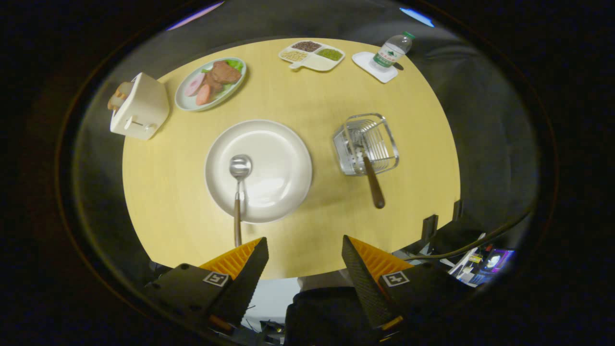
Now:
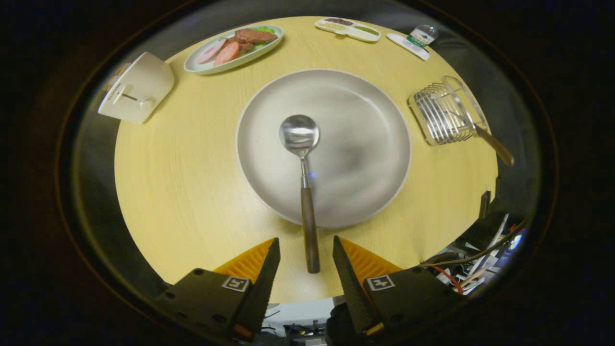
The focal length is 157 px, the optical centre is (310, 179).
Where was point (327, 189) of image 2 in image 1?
[253, 202]
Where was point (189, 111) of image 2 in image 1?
[180, 139]
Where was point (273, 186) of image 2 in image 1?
[222, 197]
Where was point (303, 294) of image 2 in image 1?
hidden
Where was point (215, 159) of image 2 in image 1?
[195, 176]
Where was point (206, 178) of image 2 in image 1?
[190, 187]
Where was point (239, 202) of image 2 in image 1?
[207, 204]
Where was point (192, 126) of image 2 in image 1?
[182, 151]
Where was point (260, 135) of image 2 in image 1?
[219, 166]
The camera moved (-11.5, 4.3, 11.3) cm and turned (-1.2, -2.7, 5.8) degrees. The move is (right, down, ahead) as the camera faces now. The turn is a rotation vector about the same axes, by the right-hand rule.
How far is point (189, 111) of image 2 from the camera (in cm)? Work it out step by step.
Same point in image 1: (180, 139)
Lens distortion: too large to triangulate
Depth by eye ≈ 18.4 cm
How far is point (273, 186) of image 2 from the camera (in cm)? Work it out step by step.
Same point in image 1: (222, 197)
Lens distortion: too large to triangulate
Depth by eye ≈ 17.7 cm
